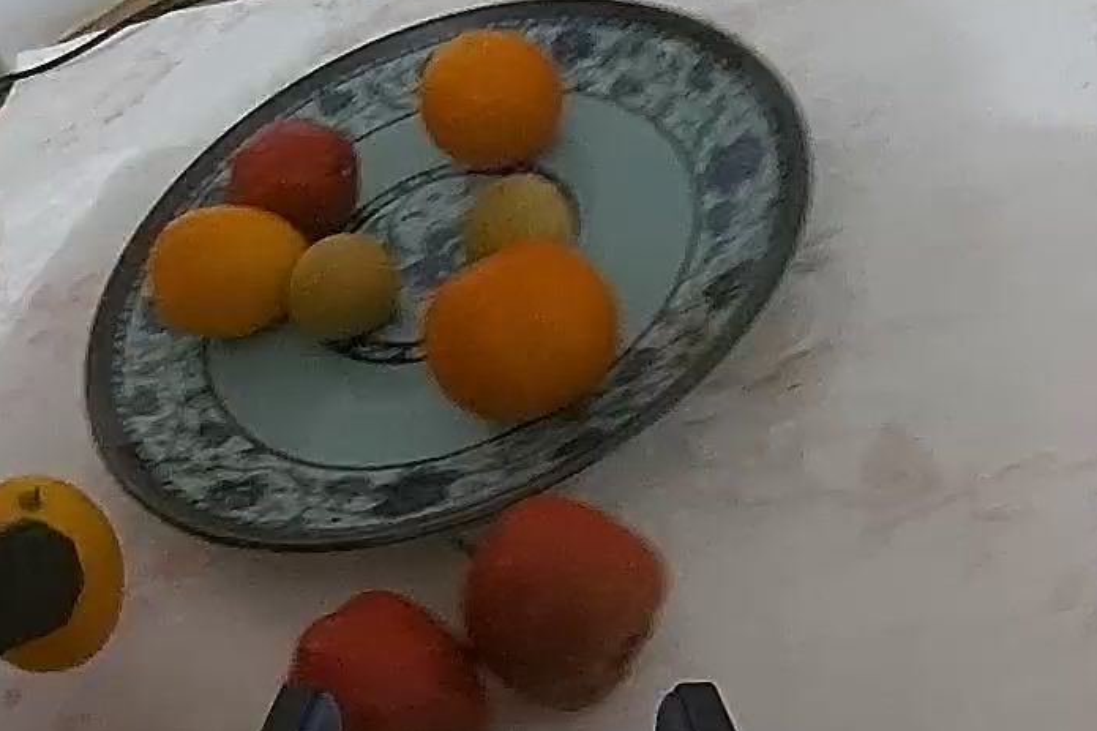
Prompt: Which direction, right or left, would a robot push the blue-patterned plate located at (278, 436) to get it to the red fruit located at (567, 586)?
Response: right

Prompt: Is the width of the red fruit located at (567, 586) shorter than 6.6 cm?
Response: yep

Prompt: camera fixed. does the red apple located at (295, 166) move left or right to get centred horizontally?
Response: right

Prompt: In the photo, compared with the blue-patterned plate located at (278, 436), is the red apple down or up?
Response: up

Prompt: Does the blue-patterned plate located at (278, 436) need to move down or up in the image so that it reaches the red fruit located at (567, 586)?
Response: down

